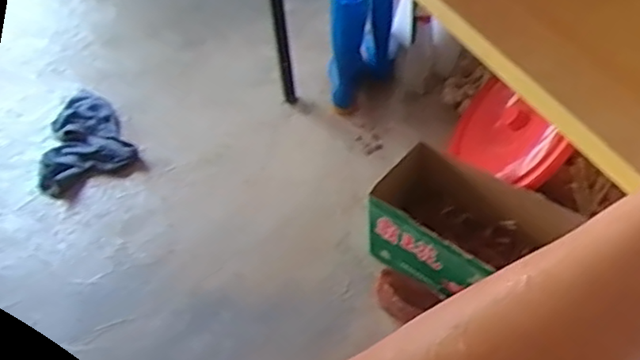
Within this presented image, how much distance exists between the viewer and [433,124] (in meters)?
1.44

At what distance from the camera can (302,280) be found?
1235 mm

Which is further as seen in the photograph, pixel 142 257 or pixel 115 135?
pixel 115 135

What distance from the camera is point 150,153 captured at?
4.945 ft

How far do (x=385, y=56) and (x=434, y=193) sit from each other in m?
0.43

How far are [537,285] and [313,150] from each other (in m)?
1.20

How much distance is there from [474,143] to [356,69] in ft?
1.07

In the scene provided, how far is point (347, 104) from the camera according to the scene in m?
1.47

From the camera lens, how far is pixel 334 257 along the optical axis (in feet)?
4.02

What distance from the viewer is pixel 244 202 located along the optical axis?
4.482 ft

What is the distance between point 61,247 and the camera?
1338 mm

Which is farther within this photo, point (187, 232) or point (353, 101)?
point (353, 101)

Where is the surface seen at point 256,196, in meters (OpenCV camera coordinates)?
(-0.141, 0.036, 1.380)

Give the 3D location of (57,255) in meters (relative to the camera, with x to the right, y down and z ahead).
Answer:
(-0.554, 0.160, 1.314)

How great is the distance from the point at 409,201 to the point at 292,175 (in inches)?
12.82

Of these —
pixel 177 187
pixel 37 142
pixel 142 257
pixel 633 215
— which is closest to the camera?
pixel 633 215

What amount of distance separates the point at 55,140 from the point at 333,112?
70.1 cm

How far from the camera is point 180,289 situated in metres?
1.18

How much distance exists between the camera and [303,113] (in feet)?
5.00

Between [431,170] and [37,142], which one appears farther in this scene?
[37,142]

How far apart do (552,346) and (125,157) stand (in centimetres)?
135.8

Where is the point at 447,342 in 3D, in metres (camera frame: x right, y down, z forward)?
(0.055, 0.071, 0.271)

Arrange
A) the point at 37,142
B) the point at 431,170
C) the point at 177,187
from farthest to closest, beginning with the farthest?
1. the point at 37,142
2. the point at 177,187
3. the point at 431,170
